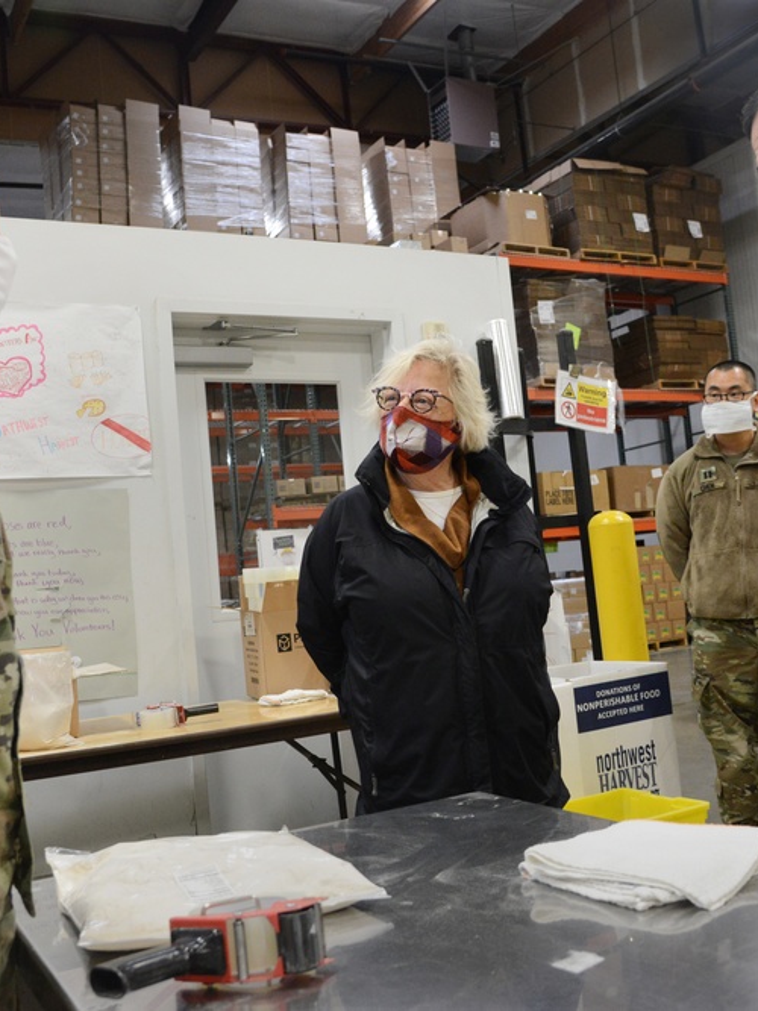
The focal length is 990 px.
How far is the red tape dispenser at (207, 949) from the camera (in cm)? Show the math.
Edges: (89, 971), (325, 947)
Actual span ≈ 23.9 cm
Span in the image = √((325 - 89)² + (971 - 947)²) = 237 px
Distance from the camera = focal length · actual span / span in the image = 990 · 23.9 / 237 = 99.8 cm
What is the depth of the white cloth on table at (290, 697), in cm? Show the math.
Edges: (257, 701), (330, 692)
Actual span ≈ 25.9 cm
Span in the image = √((330 - 257)² + (701 - 692)²) = 74 px
Distance from the camera = focal length · actual span / span in the image = 990 · 25.9 / 74 = 346.5 cm
